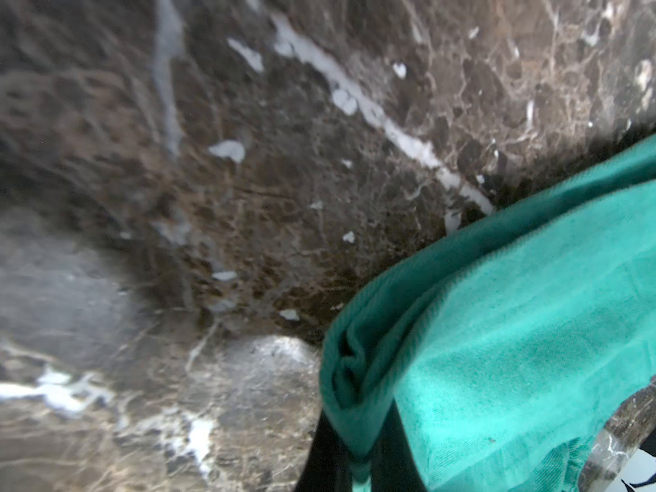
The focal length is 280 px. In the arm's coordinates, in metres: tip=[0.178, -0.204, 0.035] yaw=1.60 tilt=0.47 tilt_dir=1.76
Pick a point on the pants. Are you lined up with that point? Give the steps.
Pants: at (554, 319)
Going straight down, the gripper lands at: (343, 349)
Error right in the image ≈ 0.117 m
Error up in the image ≈ -0.012 m (as if seen from straight overhead; perspective puts the point's pixel above the landing spot)
Image right, in the arm's axes = (cos(yaw), sin(yaw)) = (cos(1.60), sin(1.60)) = (-0.029, 1.000)
Image up, in the arm's axes = (-sin(yaw), cos(yaw)) = (-1.000, -0.029)
Move = error right × image right + error up × image up = 0.117 × (-0.029, 1.000) + (-0.012) × (-1.000, -0.029) = (0.009, 0.117) m
Target = tip + move = (0.178, -0.204) + (0.009, 0.117) = (0.187, -0.087) m
Length of the move = √(0.009² + 0.117²) = 0.117 m
Lined up (within 0.02 m)? 0.117 ≥ 0.02, so no
